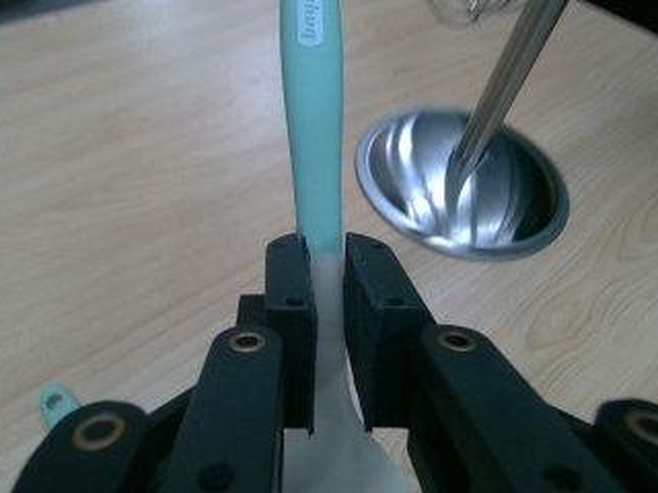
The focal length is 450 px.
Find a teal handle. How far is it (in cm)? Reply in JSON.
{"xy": [311, 48], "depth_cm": 9.7}
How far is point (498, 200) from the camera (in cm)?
29.2
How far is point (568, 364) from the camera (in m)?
0.234
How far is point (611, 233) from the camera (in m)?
0.288
